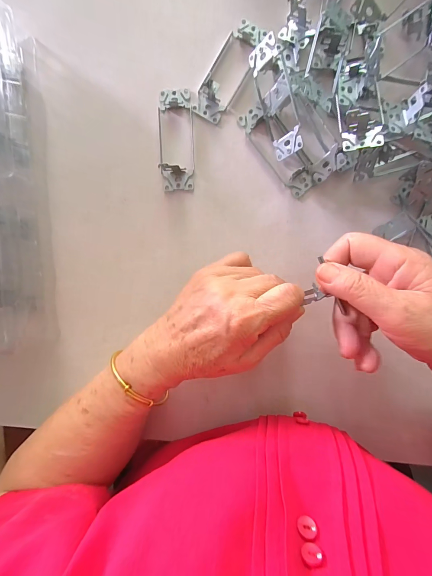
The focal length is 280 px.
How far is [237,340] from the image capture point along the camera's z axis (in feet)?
0.696

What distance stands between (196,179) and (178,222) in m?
0.050

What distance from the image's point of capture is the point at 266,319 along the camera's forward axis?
0.213m

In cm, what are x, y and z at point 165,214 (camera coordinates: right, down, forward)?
(-5.6, -8.2, 31.1)

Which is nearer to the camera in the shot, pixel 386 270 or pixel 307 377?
pixel 386 270

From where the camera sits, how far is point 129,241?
31.4 cm

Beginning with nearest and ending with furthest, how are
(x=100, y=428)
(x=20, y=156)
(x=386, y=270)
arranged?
(x=386, y=270) → (x=100, y=428) → (x=20, y=156)

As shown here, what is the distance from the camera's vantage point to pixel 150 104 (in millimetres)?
304

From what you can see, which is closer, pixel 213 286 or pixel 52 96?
pixel 213 286

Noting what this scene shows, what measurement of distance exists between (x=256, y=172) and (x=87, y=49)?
9.17 inches

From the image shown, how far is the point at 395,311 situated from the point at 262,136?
21.8cm

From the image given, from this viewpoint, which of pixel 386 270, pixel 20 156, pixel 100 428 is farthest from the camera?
pixel 20 156

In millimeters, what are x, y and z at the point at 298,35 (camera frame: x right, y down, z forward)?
(84, -257, 286)

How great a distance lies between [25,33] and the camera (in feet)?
1.008

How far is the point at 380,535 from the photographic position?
0.174 m

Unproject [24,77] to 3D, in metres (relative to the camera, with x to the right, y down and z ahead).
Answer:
(-0.210, -0.230, 0.307)

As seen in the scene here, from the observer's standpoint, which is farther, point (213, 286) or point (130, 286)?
point (130, 286)

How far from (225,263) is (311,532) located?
0.654 ft

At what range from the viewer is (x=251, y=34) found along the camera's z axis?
0.288 metres

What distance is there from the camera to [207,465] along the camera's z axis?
211mm

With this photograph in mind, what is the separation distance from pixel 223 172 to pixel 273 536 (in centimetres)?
30.7

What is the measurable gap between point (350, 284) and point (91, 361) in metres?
0.288

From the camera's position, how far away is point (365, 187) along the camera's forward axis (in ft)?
0.944
